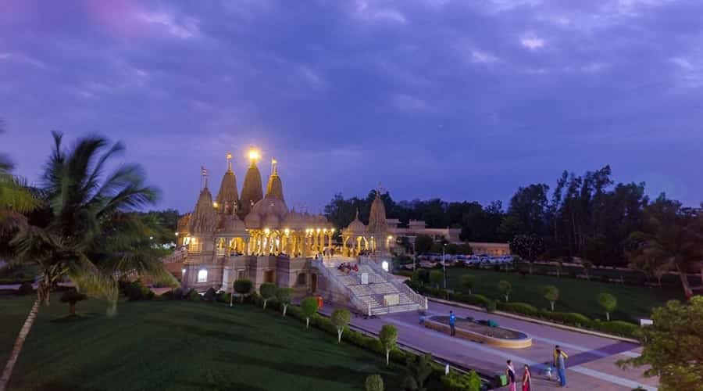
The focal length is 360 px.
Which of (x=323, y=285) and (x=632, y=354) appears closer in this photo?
(x=632, y=354)

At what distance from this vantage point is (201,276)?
29.0 meters

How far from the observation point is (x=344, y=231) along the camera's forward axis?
37594 millimetres

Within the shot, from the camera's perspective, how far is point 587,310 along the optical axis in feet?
90.8

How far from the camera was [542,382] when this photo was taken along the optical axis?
1376 cm

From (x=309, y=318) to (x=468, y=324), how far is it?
30.2 ft

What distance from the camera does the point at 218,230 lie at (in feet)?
101

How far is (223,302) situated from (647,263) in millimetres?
35043

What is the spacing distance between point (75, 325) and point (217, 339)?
28.1ft

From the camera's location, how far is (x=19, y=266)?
10812mm

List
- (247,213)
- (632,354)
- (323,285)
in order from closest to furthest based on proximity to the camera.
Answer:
(632,354) → (323,285) → (247,213)

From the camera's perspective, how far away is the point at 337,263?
3250 cm

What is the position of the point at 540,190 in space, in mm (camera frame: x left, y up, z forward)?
(-35298, 946, 67875)

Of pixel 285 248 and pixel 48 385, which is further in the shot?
pixel 285 248

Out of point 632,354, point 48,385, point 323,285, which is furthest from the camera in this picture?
point 323,285

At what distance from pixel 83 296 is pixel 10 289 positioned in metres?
13.3

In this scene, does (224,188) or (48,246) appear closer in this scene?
(48,246)

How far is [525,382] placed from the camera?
482 inches

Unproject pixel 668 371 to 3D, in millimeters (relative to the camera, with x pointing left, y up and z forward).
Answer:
(-6671, -3710, 7672)

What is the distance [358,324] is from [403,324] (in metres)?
2.90

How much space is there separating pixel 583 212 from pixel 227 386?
58675mm

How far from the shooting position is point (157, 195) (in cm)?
1059

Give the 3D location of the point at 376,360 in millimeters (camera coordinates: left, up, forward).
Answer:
(-1075, -6998, 15430)
